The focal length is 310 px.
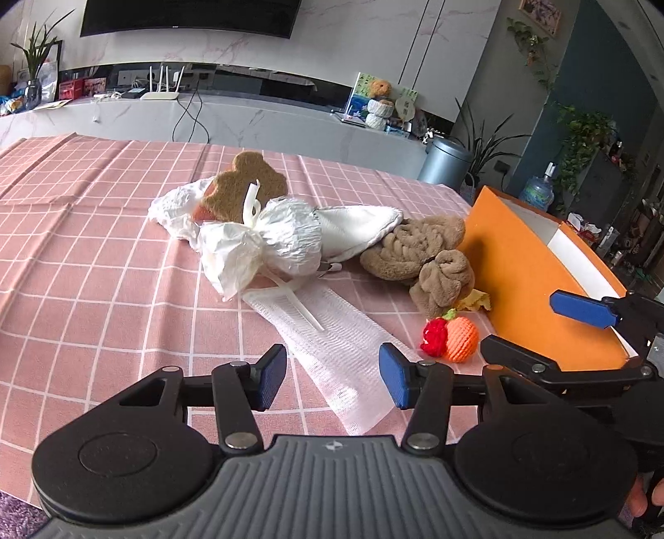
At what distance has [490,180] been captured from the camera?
2.120 meters

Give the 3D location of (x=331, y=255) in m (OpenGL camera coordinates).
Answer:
(-0.002, 0.022, -0.314)

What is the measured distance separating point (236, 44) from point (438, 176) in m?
1.277

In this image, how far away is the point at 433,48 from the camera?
137.7 centimetres

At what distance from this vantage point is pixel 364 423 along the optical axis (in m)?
0.195

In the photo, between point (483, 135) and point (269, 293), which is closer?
point (269, 293)

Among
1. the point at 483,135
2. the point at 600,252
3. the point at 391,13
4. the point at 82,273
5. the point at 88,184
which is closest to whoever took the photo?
the point at 82,273

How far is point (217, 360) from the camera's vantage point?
0.204 m

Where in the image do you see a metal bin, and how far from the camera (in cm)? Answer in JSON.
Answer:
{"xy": [444, 164], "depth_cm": 145.7}

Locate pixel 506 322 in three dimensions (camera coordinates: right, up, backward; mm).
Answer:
(193, -51, -306)

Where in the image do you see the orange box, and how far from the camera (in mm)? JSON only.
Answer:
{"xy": [540, 265], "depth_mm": 266}

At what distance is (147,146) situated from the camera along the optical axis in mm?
448

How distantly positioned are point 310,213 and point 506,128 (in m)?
2.255

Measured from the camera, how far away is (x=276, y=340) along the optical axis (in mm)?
234

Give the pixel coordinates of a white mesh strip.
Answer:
(340,353)

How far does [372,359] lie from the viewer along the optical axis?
0.239 m

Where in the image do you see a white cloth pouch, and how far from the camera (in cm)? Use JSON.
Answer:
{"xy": [357, 228], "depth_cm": 35.2}

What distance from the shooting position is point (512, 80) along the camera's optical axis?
155.7cm

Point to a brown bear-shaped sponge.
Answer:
[245, 187]

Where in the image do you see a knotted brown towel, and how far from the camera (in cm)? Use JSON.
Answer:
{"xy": [419, 257], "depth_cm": 29.9}

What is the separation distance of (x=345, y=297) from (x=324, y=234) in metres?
0.072

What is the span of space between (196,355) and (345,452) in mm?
178

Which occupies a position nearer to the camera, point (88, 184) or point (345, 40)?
point (88, 184)
